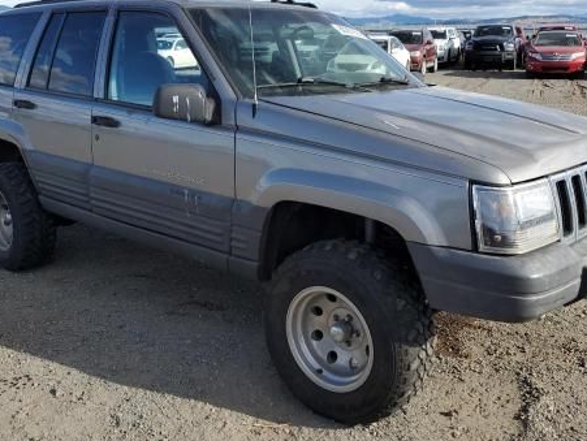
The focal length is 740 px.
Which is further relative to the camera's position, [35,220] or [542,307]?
[35,220]

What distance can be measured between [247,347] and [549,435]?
1681mm

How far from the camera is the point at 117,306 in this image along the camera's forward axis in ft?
15.9

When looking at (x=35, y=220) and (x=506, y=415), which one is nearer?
(x=506, y=415)

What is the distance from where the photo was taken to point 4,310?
4.77 meters

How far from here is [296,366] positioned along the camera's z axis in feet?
11.6

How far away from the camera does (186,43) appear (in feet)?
12.9

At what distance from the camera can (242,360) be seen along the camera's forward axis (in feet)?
13.3

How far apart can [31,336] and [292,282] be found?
184cm

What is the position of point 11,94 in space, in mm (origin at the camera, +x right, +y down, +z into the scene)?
(-2000, -895, 5236)

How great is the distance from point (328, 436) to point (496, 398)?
2.90 feet

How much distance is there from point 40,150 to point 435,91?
2.65 metres

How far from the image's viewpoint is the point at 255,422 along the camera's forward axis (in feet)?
11.3

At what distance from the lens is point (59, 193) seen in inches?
195

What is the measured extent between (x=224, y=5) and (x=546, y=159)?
6.82 feet

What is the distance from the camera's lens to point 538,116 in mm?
3869

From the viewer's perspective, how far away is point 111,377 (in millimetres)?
3867

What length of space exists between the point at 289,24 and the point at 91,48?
1.25 meters

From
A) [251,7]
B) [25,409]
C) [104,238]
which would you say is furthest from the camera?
[104,238]

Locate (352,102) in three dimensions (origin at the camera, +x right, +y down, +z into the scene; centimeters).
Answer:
(29, -59, 369)

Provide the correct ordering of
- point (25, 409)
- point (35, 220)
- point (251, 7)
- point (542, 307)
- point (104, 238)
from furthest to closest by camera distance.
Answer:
1. point (104, 238)
2. point (35, 220)
3. point (251, 7)
4. point (25, 409)
5. point (542, 307)

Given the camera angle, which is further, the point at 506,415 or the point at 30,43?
the point at 30,43

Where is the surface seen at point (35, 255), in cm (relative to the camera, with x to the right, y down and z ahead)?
(-187, 25, 539)
